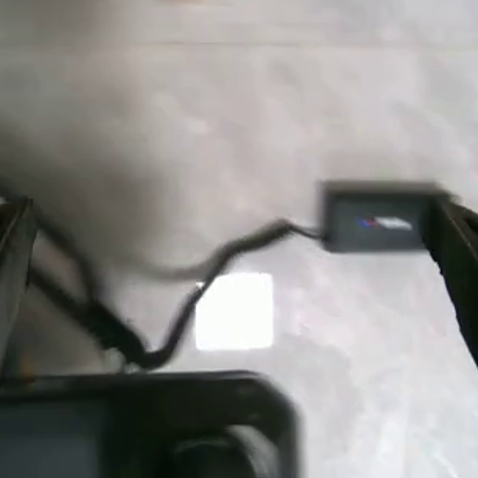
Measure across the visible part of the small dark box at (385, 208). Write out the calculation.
Real span ≈ 10.9 cm
Edges: (385, 182), (385, 251)
Span in pixels = 251 - 182 = 69 px
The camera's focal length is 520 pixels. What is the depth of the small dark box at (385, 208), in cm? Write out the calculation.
Depth = focal length × real span / span in pixels = 520 × 10.9 / 69 = 82.1 cm
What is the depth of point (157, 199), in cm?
79.6
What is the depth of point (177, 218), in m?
0.805
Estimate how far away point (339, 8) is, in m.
0.761
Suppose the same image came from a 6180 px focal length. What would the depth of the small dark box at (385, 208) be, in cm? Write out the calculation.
Depth = focal length × real span / span in pixels = 6180 × 10.9 / 69 = 976.3 cm
